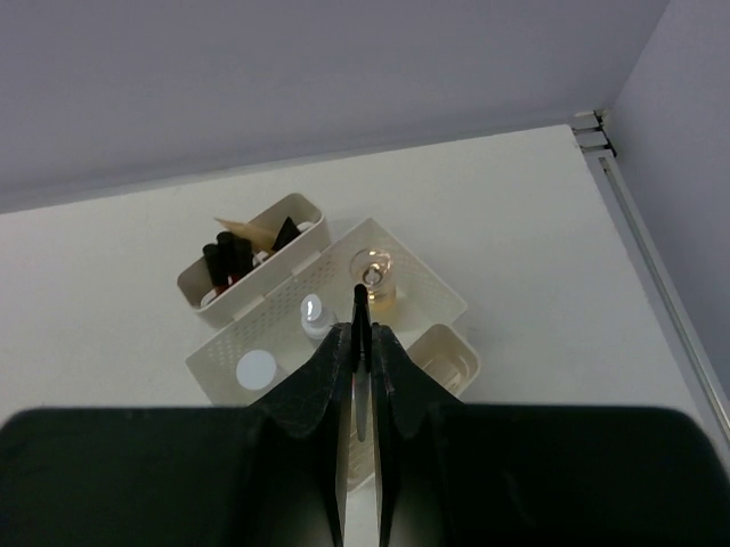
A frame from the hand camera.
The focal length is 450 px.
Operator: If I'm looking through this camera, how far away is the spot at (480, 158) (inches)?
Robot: Along the camera's viewing axis, the spot at (480, 158) is 21.1 inches out.
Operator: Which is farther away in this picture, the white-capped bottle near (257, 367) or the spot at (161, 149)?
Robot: Comparing the spot at (161, 149) and the white-capped bottle near (257, 367), the more distant object is the spot at (161, 149).
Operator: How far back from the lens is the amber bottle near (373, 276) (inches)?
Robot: Looking through the camera, the amber bottle near (373, 276) is about 14.2 inches away.
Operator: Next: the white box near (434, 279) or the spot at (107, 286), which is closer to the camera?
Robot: In the depth comparison of the white box near (434, 279) and the spot at (107, 286), the closer one is the white box near (434, 279).
